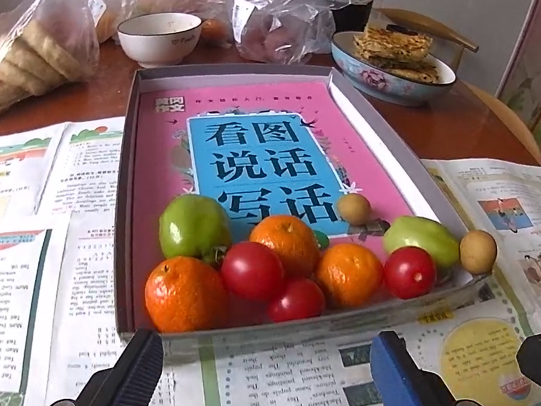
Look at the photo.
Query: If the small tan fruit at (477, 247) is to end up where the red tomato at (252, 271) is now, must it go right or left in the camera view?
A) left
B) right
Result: A)
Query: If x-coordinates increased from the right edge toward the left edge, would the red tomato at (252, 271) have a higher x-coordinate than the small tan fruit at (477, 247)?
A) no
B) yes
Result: B)
